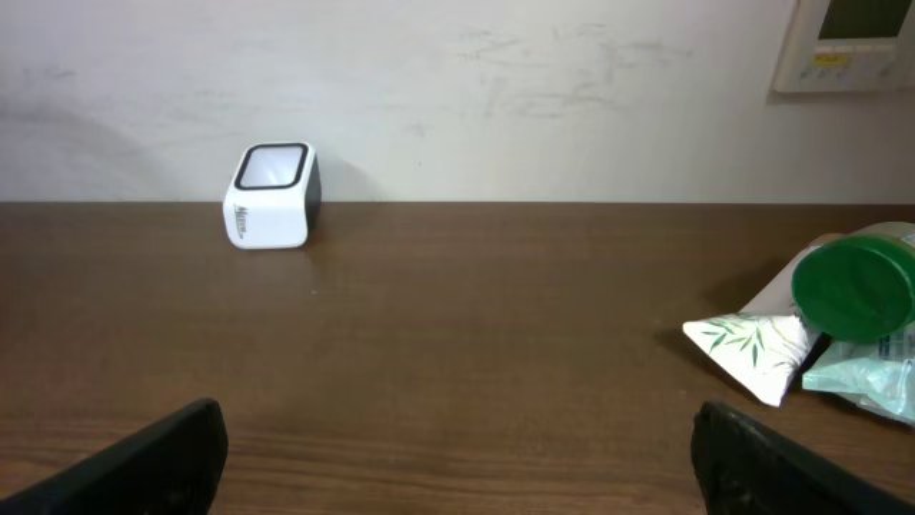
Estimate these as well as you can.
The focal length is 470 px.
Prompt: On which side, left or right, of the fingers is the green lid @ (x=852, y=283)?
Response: right

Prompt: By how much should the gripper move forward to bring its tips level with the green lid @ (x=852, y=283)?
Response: 20.0 cm

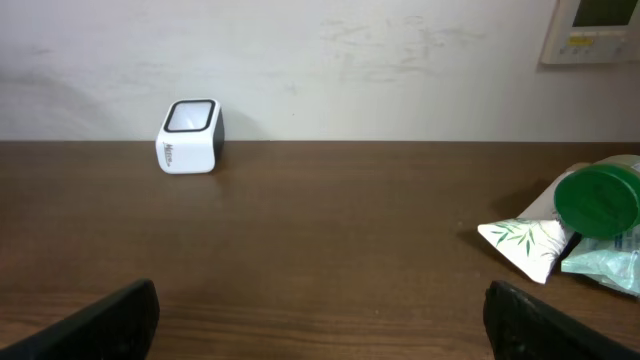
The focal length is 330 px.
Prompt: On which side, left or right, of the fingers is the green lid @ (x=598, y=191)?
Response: right

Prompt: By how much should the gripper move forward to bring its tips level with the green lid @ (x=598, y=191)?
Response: 20.1 cm

